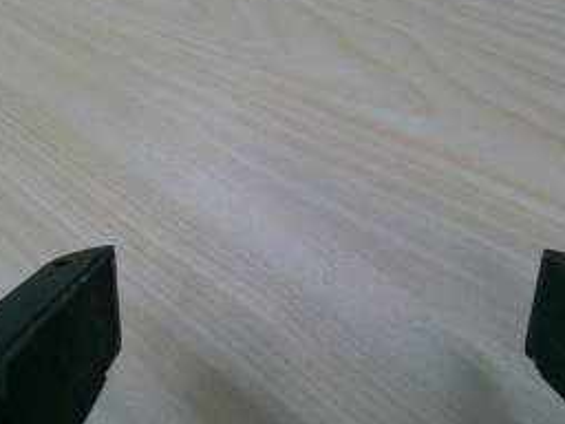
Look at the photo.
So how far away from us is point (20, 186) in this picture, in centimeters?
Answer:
14.9 centimeters
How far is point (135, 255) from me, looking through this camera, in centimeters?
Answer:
13.3 centimeters
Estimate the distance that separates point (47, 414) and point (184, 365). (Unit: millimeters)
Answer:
52 millimeters
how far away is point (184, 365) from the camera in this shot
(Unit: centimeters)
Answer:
11.6 centimeters
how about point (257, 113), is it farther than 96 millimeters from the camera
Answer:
yes
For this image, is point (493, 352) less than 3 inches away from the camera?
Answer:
no
